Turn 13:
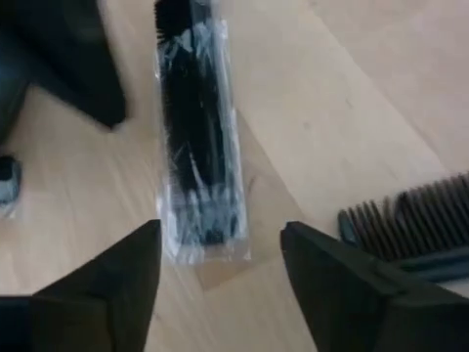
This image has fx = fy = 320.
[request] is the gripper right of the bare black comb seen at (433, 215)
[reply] No
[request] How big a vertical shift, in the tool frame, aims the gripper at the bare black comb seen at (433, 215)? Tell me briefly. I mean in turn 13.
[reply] Just 0.01 m up.
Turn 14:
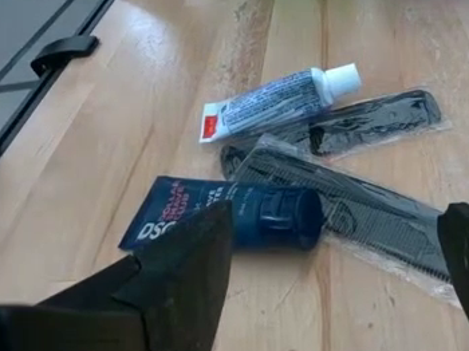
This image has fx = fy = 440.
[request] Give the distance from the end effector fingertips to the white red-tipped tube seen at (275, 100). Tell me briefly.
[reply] Around 0.15 m to the white red-tipped tube seen at (275, 100).
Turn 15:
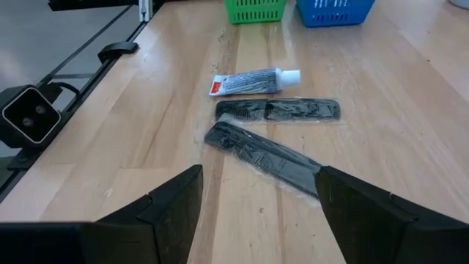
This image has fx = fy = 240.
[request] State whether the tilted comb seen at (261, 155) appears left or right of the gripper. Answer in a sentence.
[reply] For the tilted comb seen at (261, 155), it's right.
